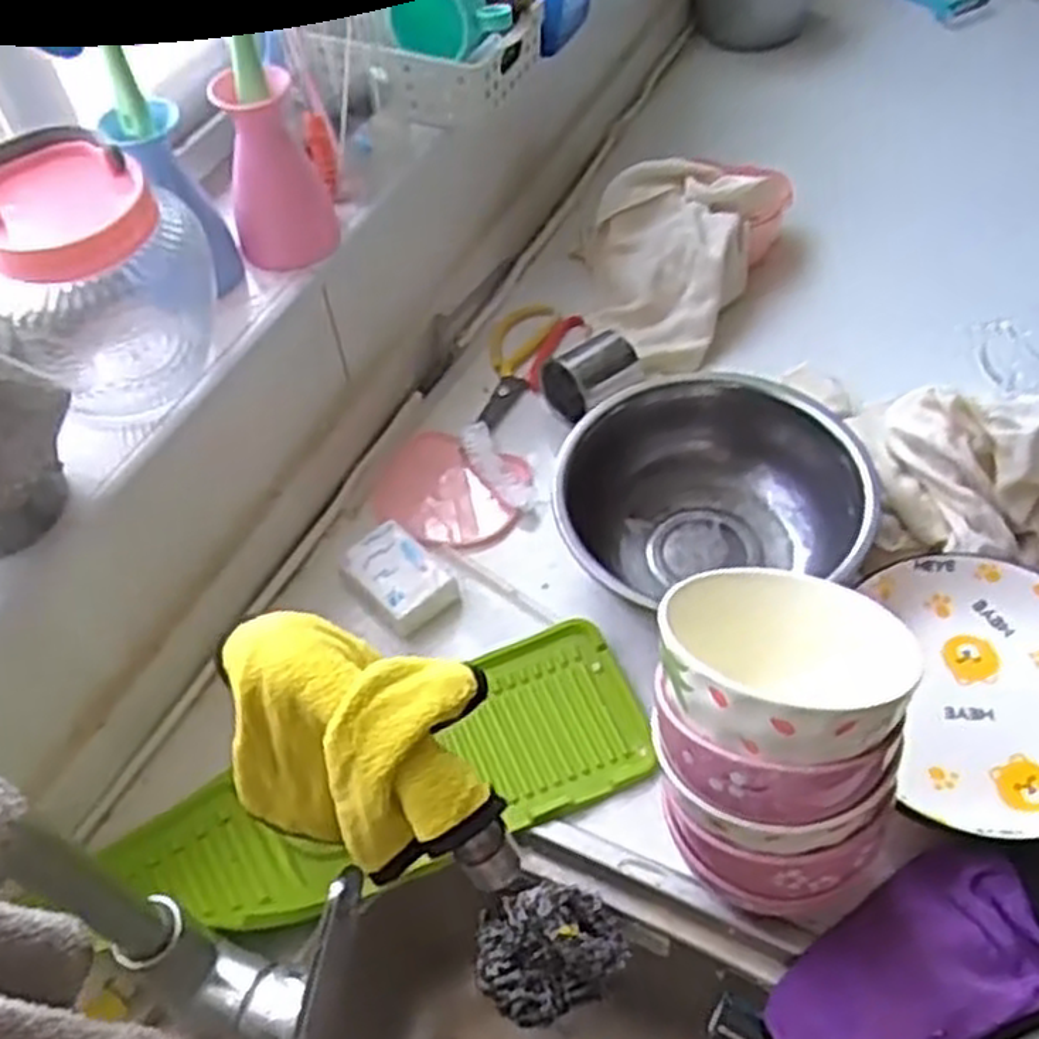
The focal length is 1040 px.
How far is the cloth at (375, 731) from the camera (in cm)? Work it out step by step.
Endpoints: (238, 798), (502, 798)
True size ≈ 10.9 cm
Size in pixels = 502 − 238 = 264 px
Depth = focal length × true size ÷ size in pixels = 1040 × 10.9 ÷ 264 = 42.9 cm
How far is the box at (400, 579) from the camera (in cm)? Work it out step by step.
Endpoints: (363, 537), (437, 617)
True size ≈ 7.5 cm
Size in pixels = √((437 − 363)² + (617 − 537)²) = 109 px
Depth = focal length × true size ÷ size in pixels = 1040 × 7.5 ÷ 109 = 71.6 cm
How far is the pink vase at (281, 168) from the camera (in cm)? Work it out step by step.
Endpoints: (228, 68), (280, 271)
True size ≈ 13.9 cm
Size in pixels = √((280 − 228)² + (271 − 68)²) = 210 px
Depth = focal length × true size ÷ size in pixels = 1040 × 13.9 ÷ 210 = 68.8 cm
